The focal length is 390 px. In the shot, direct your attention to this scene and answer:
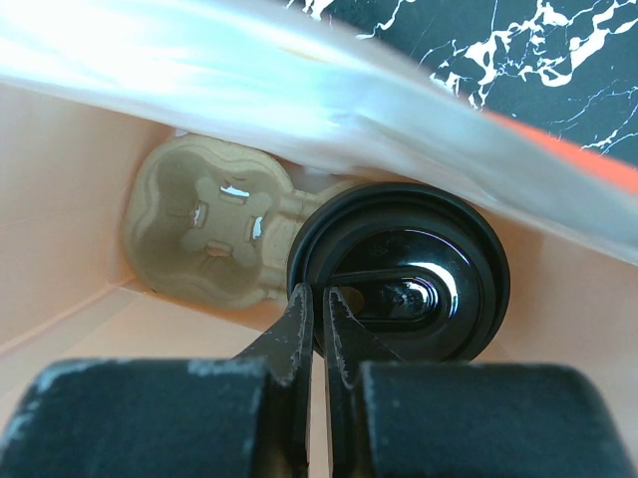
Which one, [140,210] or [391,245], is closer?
[391,245]

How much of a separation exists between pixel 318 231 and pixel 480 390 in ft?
0.399

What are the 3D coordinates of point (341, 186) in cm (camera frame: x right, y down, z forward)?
(1.2, -3.5, 24.5)

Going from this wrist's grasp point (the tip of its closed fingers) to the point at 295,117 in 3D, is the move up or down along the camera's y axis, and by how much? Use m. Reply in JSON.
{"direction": "up", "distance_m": 0.094}

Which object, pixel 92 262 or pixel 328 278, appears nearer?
pixel 328 278

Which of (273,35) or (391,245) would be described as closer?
(391,245)

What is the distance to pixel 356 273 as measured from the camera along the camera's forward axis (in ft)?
0.494

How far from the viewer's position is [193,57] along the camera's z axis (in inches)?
8.40

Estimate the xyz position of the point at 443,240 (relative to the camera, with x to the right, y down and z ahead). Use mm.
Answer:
(45, -1, 147)

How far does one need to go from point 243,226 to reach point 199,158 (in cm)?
5.6

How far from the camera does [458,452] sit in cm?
3.0

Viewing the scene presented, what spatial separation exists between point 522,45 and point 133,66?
250 millimetres

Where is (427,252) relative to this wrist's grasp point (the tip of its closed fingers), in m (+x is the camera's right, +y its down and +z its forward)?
(0.042, -0.016, 0.001)

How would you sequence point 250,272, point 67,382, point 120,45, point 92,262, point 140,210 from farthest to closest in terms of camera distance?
point 250,272
point 140,210
point 92,262
point 120,45
point 67,382

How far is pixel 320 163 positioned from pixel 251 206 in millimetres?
61

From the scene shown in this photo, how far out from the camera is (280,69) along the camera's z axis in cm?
22.1

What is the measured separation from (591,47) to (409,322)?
24.8cm

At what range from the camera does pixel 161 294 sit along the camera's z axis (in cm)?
26.0

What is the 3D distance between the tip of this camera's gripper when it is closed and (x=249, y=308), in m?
0.129

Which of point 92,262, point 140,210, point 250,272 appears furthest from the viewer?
point 250,272

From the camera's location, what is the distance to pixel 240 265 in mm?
284

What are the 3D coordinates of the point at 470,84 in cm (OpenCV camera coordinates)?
(10.3, -11.1, 27.1)

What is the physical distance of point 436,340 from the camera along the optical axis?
154 mm

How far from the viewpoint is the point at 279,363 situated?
0.255 ft

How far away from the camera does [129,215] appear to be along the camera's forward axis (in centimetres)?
24.9

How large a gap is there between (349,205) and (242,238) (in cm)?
15.1

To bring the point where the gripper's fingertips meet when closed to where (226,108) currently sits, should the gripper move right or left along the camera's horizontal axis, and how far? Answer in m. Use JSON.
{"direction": "left", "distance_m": 0.053}
